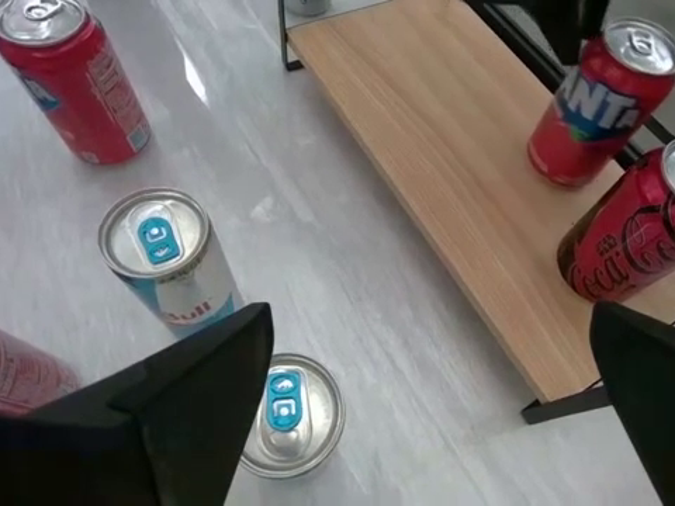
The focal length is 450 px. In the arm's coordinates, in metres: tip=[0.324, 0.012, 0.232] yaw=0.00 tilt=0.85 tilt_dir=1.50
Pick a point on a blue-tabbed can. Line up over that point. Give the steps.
Blue-tabbed can: at (288, 413)
Spot straight below the gripper: (379, 438)
Offset right in the picture ≈ -0.048 m
Offset up in the picture ≈ -0.004 m
Picture right, in the arm's axes = (cos(yaw), sin(yaw)) = (cos(0.00), sin(0.00)) = (1.000, 0.000)
Picture up, in the arm's axes = (-sin(yaw), cos(yaw)) = (0.000, 1.000)
Move = offset right * picture right + offset up * picture up = -0.048 * (1.000, 0.000) + (-0.004) * (0.000, 1.000) = (-0.048, -0.004) m
Target = tip + move = (0.324, 0.012) + (-0.048, -0.004) = (0.276, 0.008) m
Distance to move = sqrt((-0.048)^2 + (-0.004)^2) = 0.048 m
Lined up to begin with (within 0.02 m)? 0.048 >= 0.02, so no
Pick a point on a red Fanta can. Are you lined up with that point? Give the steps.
Red Fanta can: at (602, 104)
Spot straight below the gripper: (379, 438)
Offset right in the picture ≈ 0.146 m
Offset up in the picture ≈ 0.206 m
Picture right, in the arm's axes = (cos(yaw), sin(yaw)) = (cos(0.00), sin(0.00)) = (1.000, 0.000)
Picture up, in the arm's axes = (-sin(yaw), cos(yaw)) = (0.000, 1.000)
Move = offset right * picture right + offset up * picture up = 0.146 * (1.000, 0.000) + 0.206 * (0.000, 1.000) = (0.146, 0.206) m
Target = tip + move = (0.324, 0.012) + (0.146, 0.206) = (0.470, 0.218) m
Distance to move = sqrt(0.146^2 + 0.206^2) = 0.252 m
Lined up (within 0.02 m)? 0.252 >= 0.02, so no
